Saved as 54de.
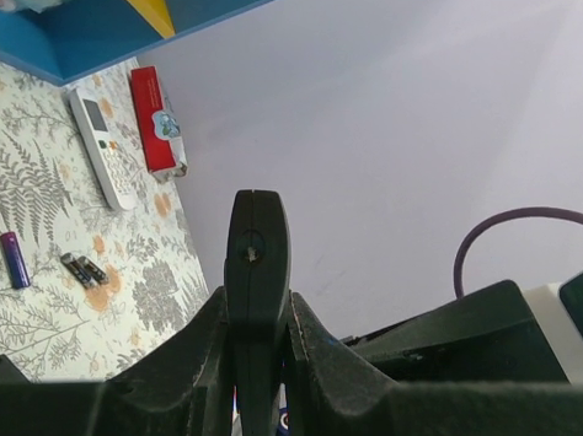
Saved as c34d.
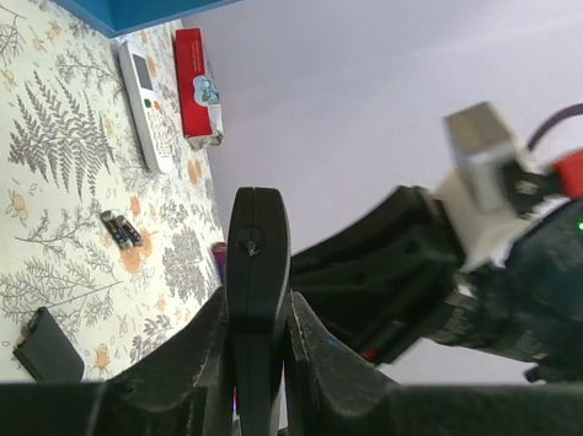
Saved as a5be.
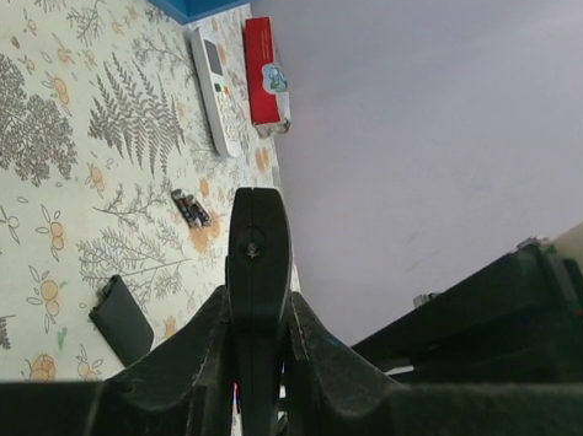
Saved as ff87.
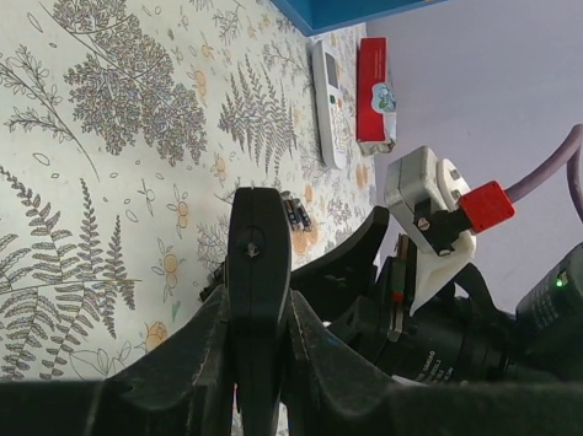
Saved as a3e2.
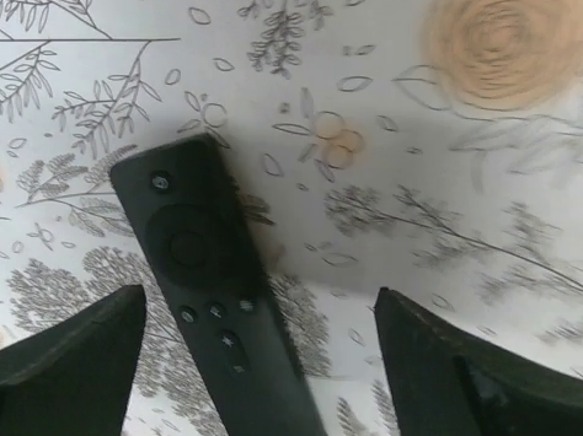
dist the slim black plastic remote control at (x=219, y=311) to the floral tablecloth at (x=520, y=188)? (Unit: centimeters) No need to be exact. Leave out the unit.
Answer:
10
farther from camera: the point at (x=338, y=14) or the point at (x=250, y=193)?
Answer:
point at (x=250, y=193)
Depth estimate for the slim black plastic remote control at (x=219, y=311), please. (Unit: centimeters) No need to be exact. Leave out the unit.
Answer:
17
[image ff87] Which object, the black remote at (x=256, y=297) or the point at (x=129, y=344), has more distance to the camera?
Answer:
point at (x=129, y=344)
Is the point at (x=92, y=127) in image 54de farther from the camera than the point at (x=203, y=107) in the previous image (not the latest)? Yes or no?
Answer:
Yes
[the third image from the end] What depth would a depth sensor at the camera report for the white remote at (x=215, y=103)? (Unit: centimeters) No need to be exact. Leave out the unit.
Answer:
53
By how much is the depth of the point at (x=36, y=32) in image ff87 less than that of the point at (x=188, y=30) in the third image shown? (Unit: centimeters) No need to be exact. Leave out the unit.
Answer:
34
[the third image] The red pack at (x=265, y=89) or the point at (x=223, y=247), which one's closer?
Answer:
point at (x=223, y=247)
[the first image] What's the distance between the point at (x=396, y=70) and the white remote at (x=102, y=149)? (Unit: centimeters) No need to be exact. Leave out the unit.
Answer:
54
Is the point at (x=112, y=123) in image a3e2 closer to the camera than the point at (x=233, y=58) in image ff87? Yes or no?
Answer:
Yes
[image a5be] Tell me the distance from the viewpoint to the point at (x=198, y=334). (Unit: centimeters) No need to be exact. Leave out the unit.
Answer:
10
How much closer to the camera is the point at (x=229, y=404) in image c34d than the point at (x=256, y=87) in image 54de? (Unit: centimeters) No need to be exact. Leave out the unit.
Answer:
79
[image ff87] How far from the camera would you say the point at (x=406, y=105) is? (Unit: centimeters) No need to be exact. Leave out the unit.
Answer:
89
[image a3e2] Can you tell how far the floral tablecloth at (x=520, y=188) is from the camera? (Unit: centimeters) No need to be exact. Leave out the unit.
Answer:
14
